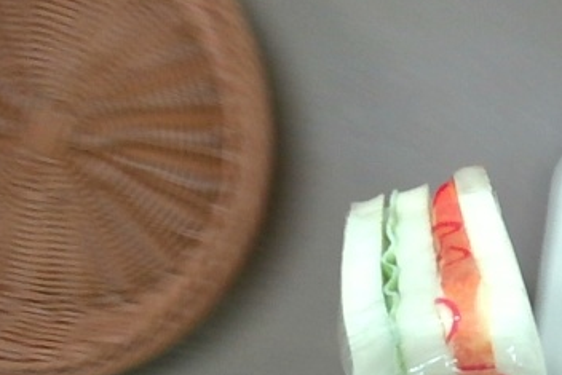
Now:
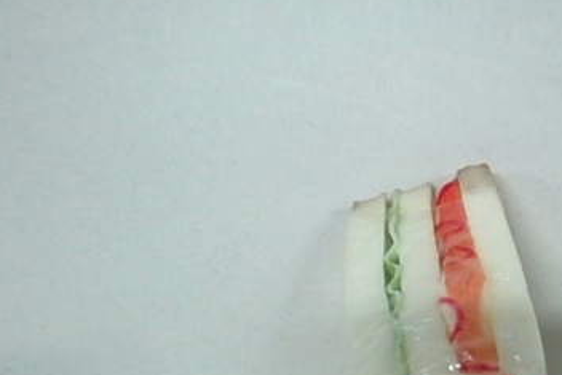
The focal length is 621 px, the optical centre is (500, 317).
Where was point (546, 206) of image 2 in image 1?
out of view
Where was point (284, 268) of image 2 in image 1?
out of view
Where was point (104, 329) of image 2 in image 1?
out of view
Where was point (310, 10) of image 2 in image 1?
out of view
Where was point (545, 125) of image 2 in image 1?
out of view
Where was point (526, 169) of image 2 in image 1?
out of view
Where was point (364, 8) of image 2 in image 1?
out of view
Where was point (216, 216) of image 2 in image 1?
out of view
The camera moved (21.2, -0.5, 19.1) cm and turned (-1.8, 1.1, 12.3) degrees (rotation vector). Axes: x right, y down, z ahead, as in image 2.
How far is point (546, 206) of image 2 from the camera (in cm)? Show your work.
Same point in image 1: out of view, so can't triangulate
Estimated depth: about 21.4 cm
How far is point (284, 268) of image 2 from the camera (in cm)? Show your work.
Same point in image 1: out of view, so can't triangulate
Estimated depth: about 21.4 cm
